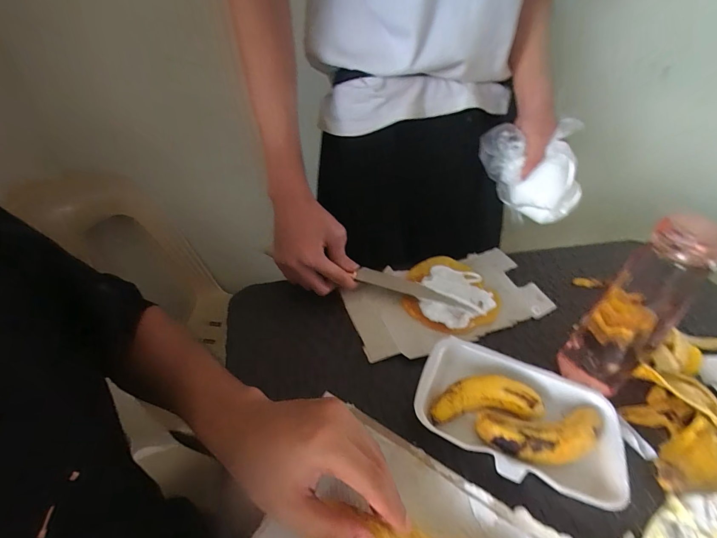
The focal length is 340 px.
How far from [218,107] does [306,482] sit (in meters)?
0.60

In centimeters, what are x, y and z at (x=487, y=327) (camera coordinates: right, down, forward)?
(16.3, 7.4, 43.2)

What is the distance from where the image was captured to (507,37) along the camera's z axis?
0.44 metres

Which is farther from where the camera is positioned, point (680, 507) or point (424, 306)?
point (424, 306)

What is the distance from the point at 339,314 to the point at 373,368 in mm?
88

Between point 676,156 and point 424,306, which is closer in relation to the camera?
point 424,306

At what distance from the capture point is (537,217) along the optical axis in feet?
1.41

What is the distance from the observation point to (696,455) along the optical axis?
1.036 ft

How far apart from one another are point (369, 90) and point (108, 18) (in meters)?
0.44

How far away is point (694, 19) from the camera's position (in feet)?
2.38

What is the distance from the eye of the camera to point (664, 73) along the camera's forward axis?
834 mm

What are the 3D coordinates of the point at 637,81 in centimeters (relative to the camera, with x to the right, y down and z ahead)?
(70.2, -47.2, 85.8)

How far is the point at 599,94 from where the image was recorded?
891 millimetres

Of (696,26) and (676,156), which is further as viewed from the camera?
(676,156)

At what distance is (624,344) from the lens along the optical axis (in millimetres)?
349

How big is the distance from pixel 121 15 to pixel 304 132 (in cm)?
32.0

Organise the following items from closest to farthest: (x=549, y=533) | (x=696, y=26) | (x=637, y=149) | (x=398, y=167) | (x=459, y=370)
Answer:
(x=549, y=533)
(x=459, y=370)
(x=398, y=167)
(x=696, y=26)
(x=637, y=149)

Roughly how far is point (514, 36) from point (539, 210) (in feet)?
0.78

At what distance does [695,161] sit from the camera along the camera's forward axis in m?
1.06

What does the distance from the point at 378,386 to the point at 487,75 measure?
435mm

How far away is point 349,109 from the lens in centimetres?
47.8

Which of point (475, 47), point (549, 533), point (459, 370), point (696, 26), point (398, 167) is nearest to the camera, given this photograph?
point (549, 533)

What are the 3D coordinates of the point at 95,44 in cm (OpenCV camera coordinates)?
(-44.5, -38.0, 57.8)
